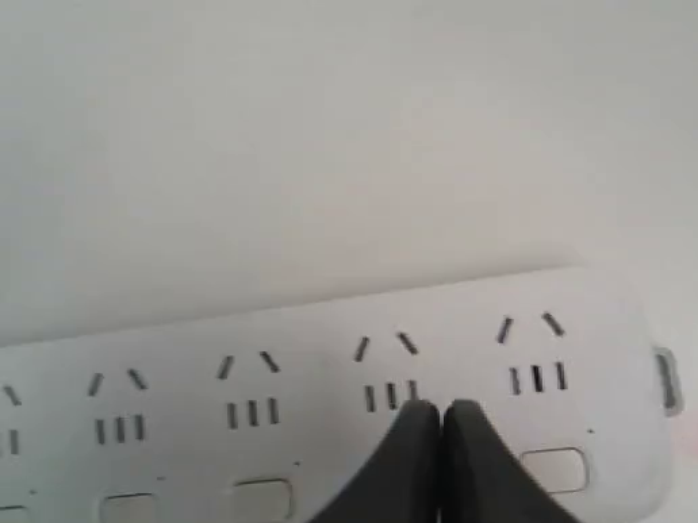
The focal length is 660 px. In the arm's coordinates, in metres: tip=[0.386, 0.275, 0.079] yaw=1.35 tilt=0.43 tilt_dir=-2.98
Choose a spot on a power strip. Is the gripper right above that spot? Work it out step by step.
Power strip: at (169, 452)
Going straight down, the gripper lands at: (479, 414)
Gap right in the image ≈ -0.091 m
Gap up in the image ≈ -0.011 m
Image right, in the arm's axes = (cos(yaw), sin(yaw)) = (cos(1.35), sin(1.35)) = (0.219, 0.976)
Image up, in the arm's axes = (-sin(yaw), cos(yaw)) = (-0.976, 0.219)
Move = gap right × image right + gap up × image up = -0.091 × (0.219, 0.976) + (-0.011) × (-0.976, 0.219) = (-0.009, -0.091) m
New position = tip + move = (0.386, 0.275) + (-0.009, -0.091) = (0.377, 0.184) m
Length of the move = √((-0.009)² + (-0.091)²) = 0.091 m
Lined up (within 0.02 m)? 0.091 ≥ 0.02, so no
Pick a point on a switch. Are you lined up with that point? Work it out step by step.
Switch: at (263, 503)
Going straight down, the gripper lands at: (479, 414)
Gap right in the image ≈ -0.061 m
Gap up in the image ≈ -0.025 m
Image right, in the arm's axes = (cos(yaw), sin(yaw)) = (cos(1.35), sin(1.35)) = (0.219, 0.976)
Image up, in the arm's axes = (-sin(yaw), cos(yaw)) = (-0.976, 0.219)
Move = gap right × image right + gap up × image up = -0.061 × (0.219, 0.976) + (-0.025) × (-0.976, 0.219) = (0.011, -0.065) m
New position = tip + move = (0.386, 0.275) + (0.011, -0.065) = (0.397, 0.210) m
Length of the move = √(0.011² + (-0.065)²) = 0.066 m
Lined up (within 0.02 m)? 0.066 ≥ 0.02, so no
